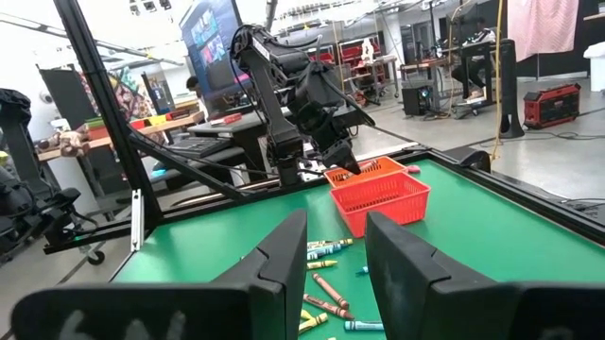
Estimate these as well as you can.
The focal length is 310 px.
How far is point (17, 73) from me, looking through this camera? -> About 326.7 cm from the camera.
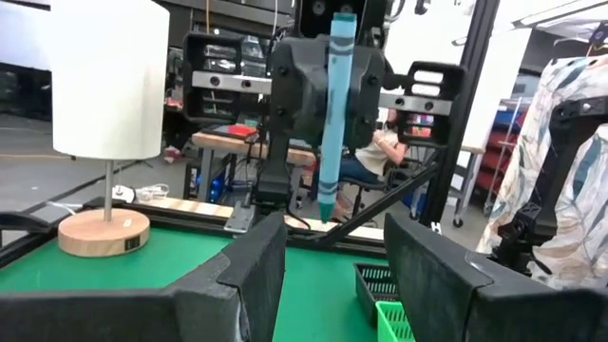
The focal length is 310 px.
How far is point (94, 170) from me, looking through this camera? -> About 264.5 cm from the camera.
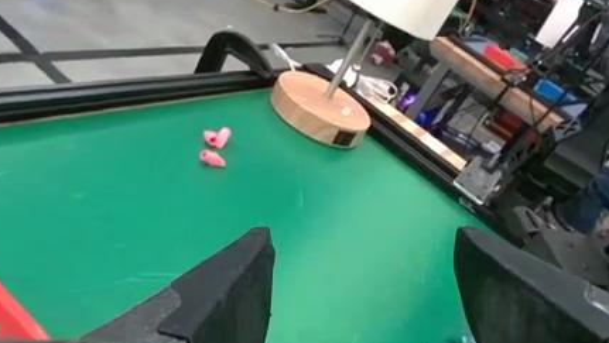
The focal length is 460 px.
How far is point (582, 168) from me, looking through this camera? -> About 53.3 cm from the camera.
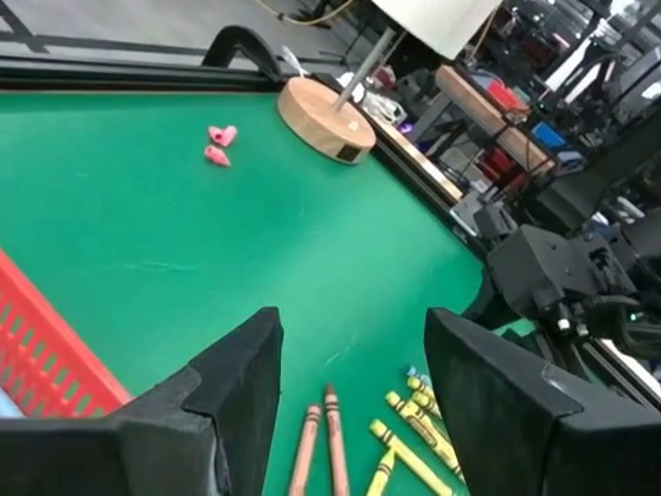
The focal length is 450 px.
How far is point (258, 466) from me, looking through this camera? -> About 8.1 cm from the camera.
